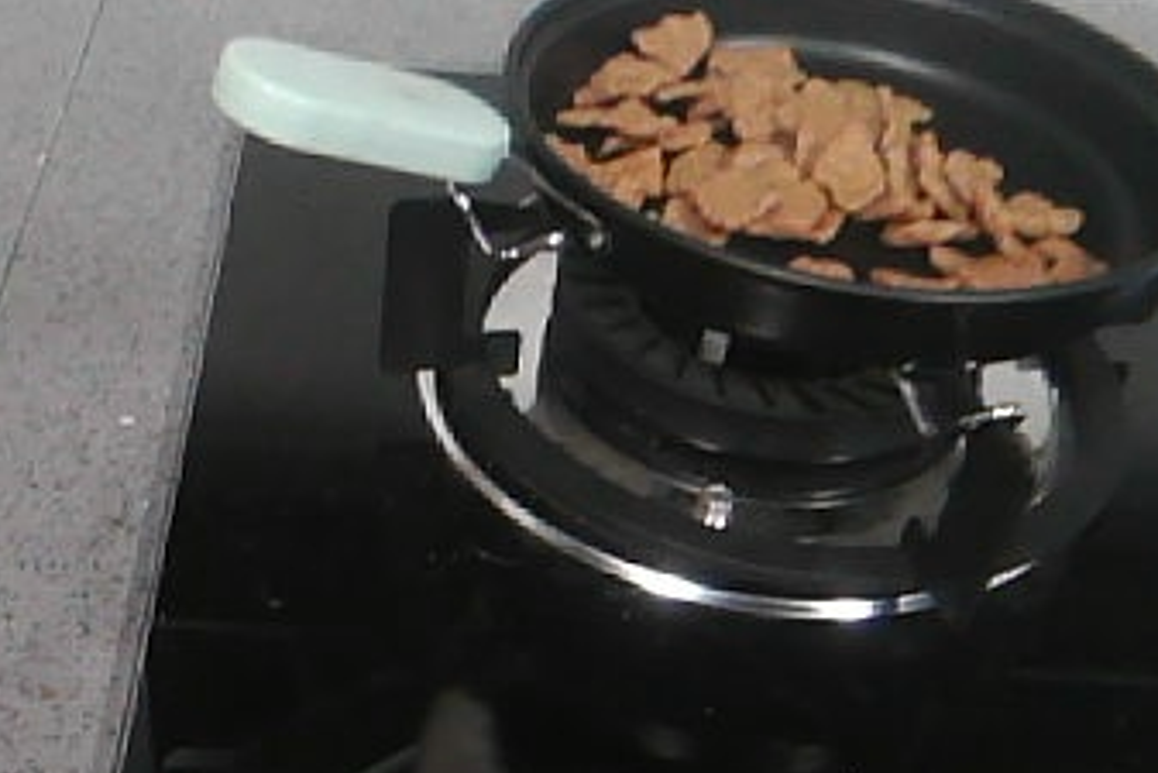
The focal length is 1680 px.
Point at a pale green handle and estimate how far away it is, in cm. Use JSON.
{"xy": [297, 97], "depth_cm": 31.6}
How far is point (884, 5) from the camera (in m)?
0.455
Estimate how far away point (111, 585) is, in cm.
39.3
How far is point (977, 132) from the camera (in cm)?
43.6
